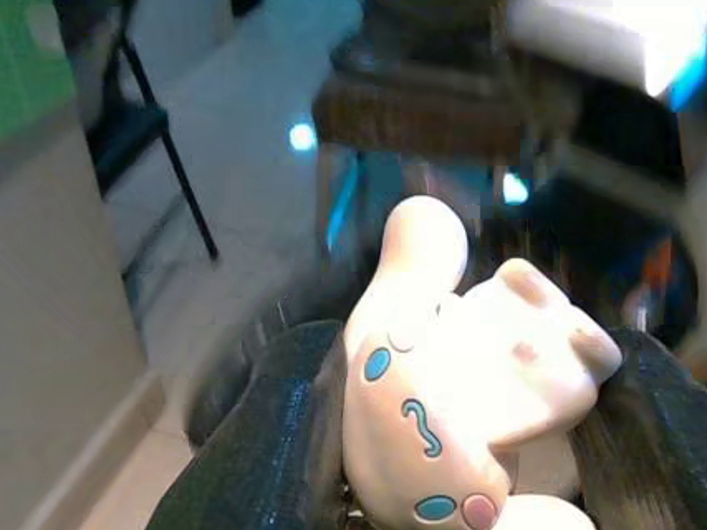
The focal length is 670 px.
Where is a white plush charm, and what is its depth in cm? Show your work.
Location: (457, 380)
Edge pixels: (347, 389), (588, 409)
Size in the image = √((588 - 347)² + (409 - 389)²) = 242 px
Physical size ≈ 3.0 cm
Distance from the camera = focal length · physical size / size in the image = 670 · 3.0 / 242 = 8.3 cm
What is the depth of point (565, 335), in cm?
8.4
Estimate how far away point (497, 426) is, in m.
0.081
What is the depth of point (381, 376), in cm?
8.0
